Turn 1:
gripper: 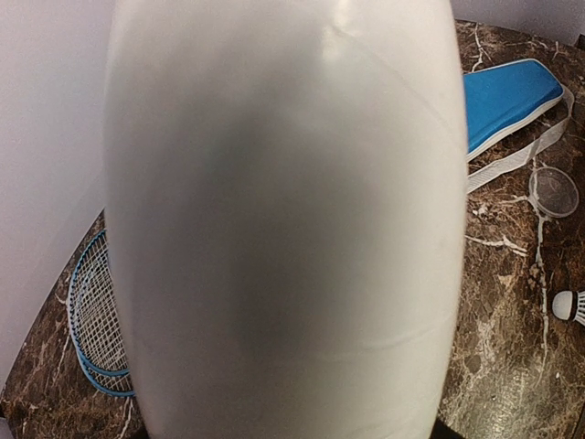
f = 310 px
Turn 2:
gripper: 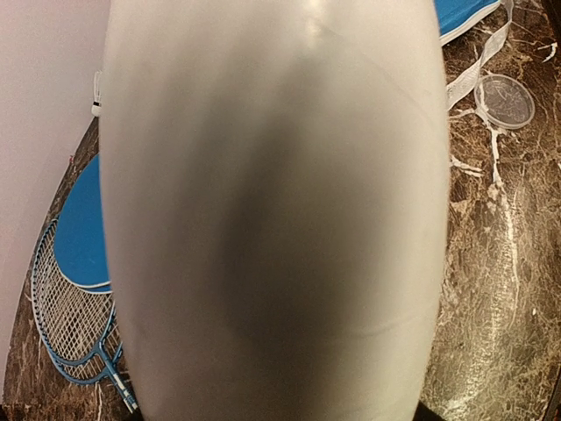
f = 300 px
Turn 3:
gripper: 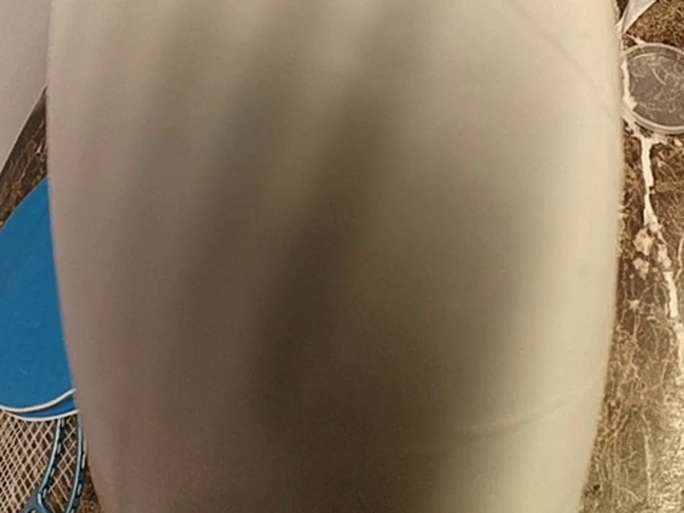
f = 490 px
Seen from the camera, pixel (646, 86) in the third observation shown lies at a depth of 247 millimeters.
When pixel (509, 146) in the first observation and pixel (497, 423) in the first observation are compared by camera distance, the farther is pixel (509, 146) in the first observation.
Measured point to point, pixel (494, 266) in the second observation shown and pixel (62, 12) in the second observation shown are 712 millimeters apart.
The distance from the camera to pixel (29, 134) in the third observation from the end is 369 millimeters.
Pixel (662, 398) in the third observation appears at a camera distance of 196 millimeters.
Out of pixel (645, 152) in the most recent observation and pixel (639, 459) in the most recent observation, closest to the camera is pixel (639, 459) in the most recent observation.
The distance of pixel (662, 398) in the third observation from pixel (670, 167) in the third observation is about 124 millimeters.
